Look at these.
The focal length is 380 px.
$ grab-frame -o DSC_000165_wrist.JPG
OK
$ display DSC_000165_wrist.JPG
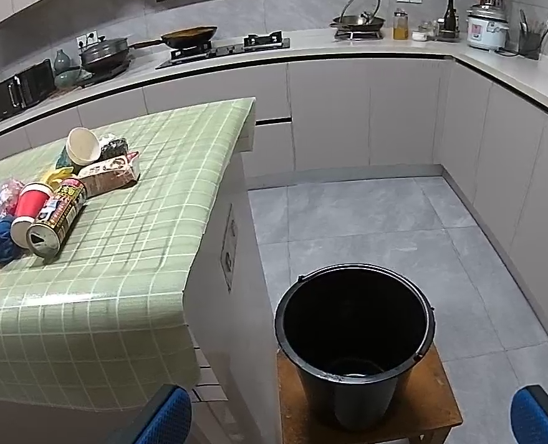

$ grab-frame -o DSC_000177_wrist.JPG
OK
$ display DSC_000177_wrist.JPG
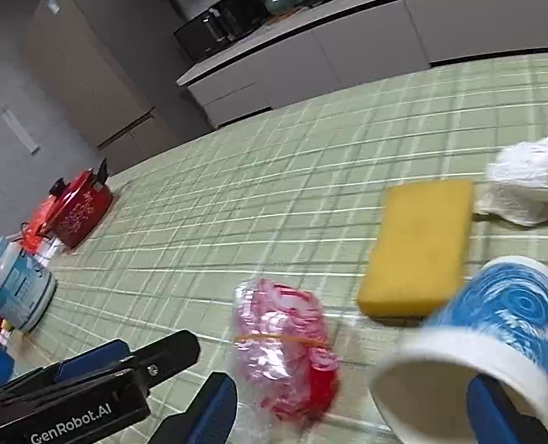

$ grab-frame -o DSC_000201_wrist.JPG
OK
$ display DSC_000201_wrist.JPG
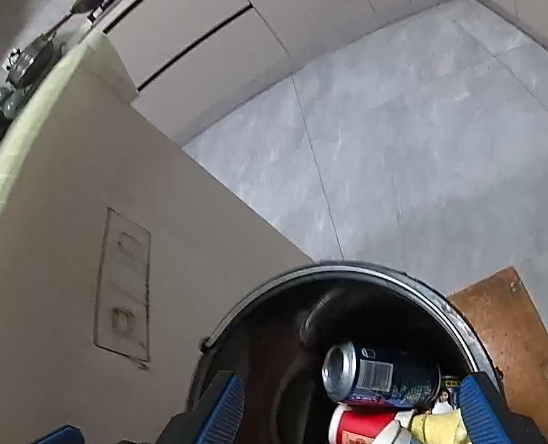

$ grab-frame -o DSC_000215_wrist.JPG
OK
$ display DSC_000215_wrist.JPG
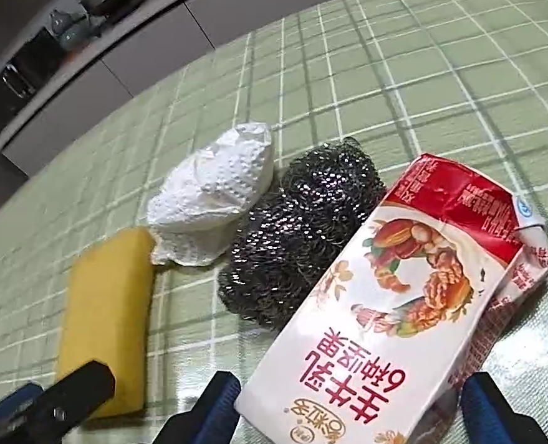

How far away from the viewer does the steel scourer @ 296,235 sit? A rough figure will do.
12 centimeters

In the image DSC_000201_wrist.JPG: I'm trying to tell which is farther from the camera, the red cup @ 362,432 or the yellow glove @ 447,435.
the red cup

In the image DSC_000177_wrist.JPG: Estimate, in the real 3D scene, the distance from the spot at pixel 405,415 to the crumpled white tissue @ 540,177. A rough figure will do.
16 centimeters

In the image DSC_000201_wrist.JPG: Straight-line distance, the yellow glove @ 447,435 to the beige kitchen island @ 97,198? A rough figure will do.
47 centimeters

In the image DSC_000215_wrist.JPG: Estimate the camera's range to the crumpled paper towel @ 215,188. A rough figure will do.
17 centimeters

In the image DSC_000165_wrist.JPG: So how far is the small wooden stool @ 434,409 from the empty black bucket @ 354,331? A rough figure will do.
22 centimeters

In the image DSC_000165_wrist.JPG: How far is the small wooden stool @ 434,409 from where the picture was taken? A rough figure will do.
62 centimeters

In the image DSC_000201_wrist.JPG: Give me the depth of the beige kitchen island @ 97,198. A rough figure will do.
45 centimeters

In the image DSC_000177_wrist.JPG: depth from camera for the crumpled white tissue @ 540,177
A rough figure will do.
19 centimeters

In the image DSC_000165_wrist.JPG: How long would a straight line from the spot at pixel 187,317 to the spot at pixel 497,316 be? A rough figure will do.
133 centimeters

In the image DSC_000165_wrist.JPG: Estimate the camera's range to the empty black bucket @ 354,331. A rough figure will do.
69 centimeters

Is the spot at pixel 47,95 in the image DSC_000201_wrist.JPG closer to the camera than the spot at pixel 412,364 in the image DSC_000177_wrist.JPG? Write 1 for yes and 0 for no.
0

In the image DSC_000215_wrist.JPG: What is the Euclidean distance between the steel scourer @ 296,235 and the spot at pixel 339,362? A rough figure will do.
4 centimeters

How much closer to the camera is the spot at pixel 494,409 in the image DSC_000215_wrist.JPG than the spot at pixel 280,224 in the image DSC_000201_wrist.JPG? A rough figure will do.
122 centimeters

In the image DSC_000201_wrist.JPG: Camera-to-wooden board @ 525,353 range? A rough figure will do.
35 centimeters

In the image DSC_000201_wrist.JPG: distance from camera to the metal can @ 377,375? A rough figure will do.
32 centimeters

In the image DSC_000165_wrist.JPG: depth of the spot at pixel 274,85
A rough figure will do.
191 centimeters

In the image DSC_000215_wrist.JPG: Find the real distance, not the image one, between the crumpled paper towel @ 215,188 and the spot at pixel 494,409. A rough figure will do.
13 centimeters

